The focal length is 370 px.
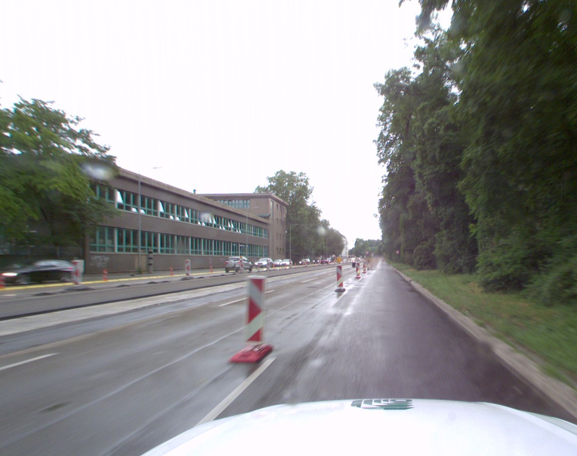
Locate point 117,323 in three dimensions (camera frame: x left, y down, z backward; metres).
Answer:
(3.92, 2.32, -10.11)

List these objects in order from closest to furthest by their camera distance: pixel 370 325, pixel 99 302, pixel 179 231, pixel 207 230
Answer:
pixel 370 325 → pixel 99 302 → pixel 179 231 → pixel 207 230

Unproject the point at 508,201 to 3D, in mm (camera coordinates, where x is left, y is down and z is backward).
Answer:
(-6903, -882, -10585)

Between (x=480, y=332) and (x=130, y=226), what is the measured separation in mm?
43005

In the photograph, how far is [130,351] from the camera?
6.82 metres

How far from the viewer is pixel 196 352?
6.46m

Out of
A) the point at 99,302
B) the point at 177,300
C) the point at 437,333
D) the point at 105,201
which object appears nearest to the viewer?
the point at 437,333

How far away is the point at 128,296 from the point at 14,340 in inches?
300

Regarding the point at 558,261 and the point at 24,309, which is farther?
the point at 24,309

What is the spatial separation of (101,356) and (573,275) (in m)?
9.73

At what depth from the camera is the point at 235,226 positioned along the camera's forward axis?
256 ft

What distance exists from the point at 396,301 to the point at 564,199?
6460 mm

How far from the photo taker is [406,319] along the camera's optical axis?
8.82 metres

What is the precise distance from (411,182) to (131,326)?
39.8 meters

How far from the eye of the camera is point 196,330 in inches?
335

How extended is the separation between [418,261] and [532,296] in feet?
96.3

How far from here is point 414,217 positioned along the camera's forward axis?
140 feet

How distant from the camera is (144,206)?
47.4 m

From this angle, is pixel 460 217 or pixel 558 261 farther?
pixel 460 217

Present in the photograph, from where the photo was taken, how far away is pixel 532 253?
1115 cm

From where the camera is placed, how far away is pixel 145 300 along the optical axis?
15.5 meters

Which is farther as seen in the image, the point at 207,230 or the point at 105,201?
the point at 207,230

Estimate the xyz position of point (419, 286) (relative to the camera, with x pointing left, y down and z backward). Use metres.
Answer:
(-6.75, 2.95, -18.04)
